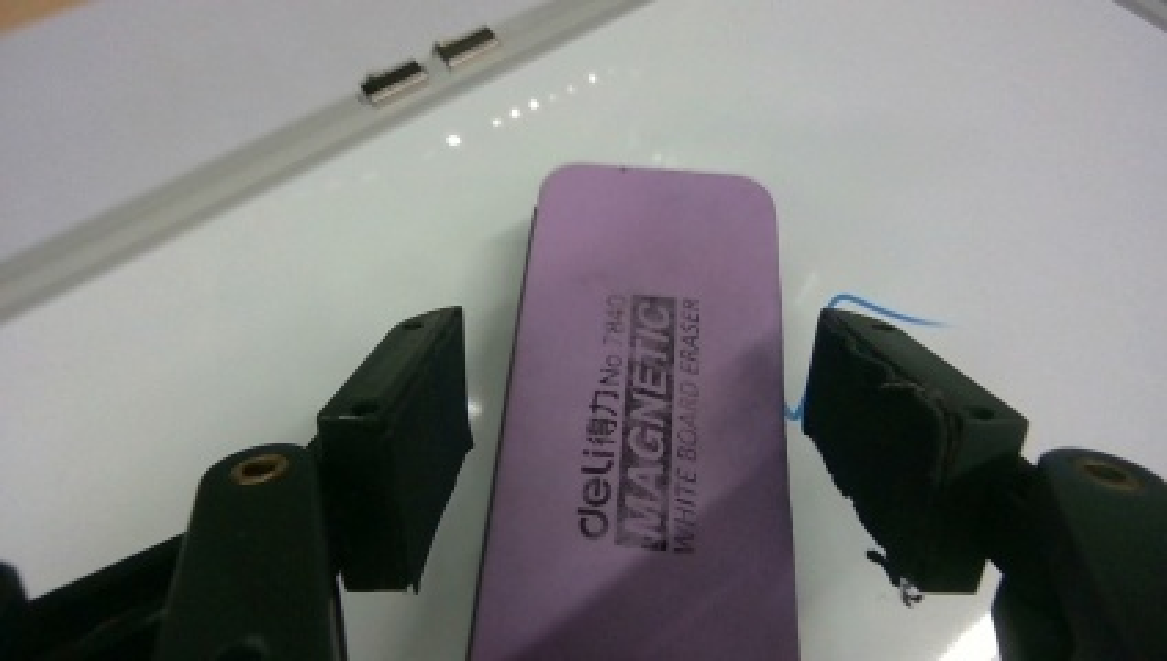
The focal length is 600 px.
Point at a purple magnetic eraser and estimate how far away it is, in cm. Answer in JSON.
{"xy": [637, 563], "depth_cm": 8.4}
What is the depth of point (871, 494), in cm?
7.8
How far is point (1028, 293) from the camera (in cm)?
15.1
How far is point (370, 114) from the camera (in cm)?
17.3
